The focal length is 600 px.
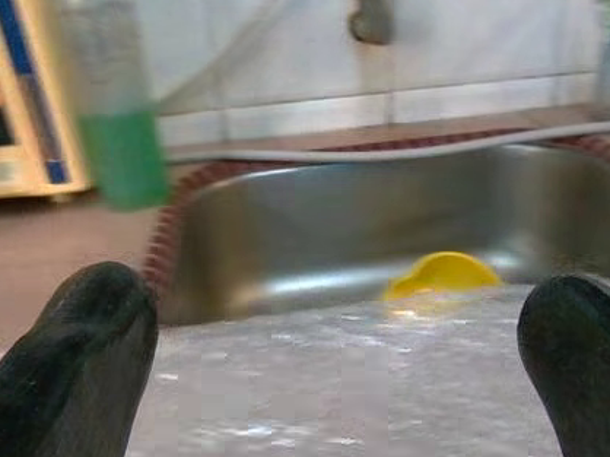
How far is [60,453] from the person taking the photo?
63 millimetres

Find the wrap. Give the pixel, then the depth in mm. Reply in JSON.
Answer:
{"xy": [369, 438], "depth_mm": 212}

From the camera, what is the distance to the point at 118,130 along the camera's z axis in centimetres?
46.8

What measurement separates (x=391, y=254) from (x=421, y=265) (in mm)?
114

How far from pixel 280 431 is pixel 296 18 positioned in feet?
1.647

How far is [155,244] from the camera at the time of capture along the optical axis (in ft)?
1.430

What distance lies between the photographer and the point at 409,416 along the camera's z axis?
0.721 ft

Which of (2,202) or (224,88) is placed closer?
(2,202)

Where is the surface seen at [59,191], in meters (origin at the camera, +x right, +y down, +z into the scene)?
(-0.206, -0.030, 0.490)

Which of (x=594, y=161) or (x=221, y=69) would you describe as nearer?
(x=594, y=161)

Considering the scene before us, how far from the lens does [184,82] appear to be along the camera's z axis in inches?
25.00

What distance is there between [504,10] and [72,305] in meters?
0.663

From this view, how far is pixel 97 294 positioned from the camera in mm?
88

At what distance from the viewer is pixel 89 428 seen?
2.80 inches

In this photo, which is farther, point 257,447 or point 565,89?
point 565,89

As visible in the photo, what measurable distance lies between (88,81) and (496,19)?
0.437 m

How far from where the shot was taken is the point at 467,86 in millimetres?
674

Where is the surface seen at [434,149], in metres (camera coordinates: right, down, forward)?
(0.129, -0.079, 0.600)
